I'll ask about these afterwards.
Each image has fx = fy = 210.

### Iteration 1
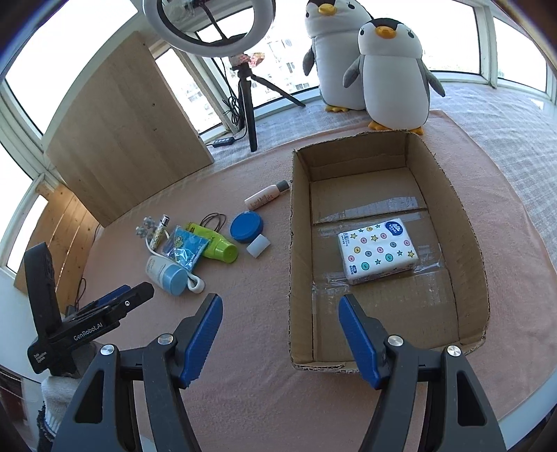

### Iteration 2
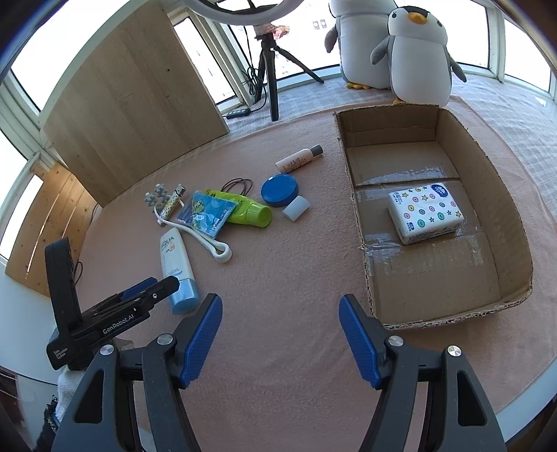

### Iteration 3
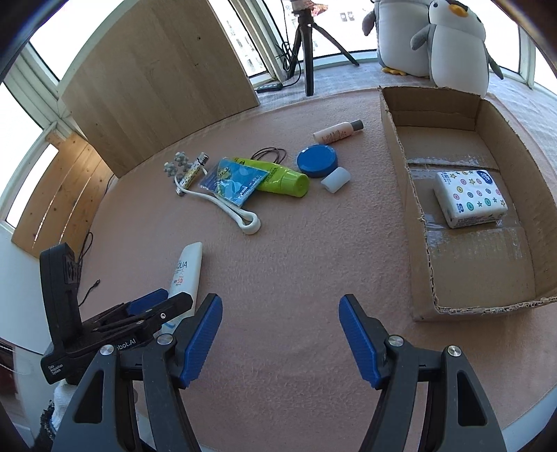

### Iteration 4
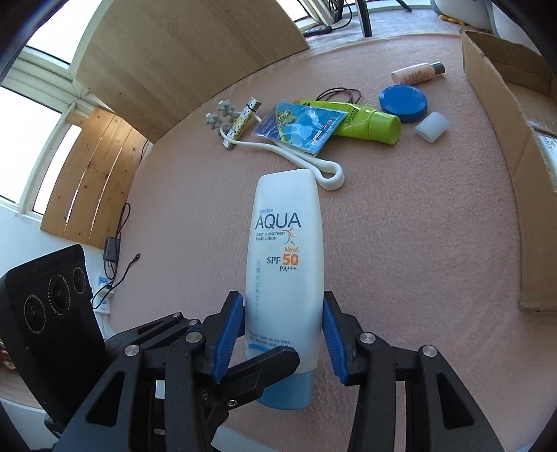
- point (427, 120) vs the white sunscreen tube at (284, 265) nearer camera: the white sunscreen tube at (284, 265)
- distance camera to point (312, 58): 25.3 cm
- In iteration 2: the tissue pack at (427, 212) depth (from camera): 17.3 cm
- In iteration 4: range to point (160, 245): 33.0 cm
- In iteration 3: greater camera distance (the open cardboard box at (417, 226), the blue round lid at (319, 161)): the blue round lid
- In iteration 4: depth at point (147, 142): 57.0 cm
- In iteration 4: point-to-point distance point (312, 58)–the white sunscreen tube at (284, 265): 34.6 cm
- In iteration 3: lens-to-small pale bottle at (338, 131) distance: 24.9 cm
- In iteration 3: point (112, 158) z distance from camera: 50.0 cm
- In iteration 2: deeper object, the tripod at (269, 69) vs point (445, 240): the tripod at (269, 69)
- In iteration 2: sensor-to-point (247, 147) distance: 37.1 cm
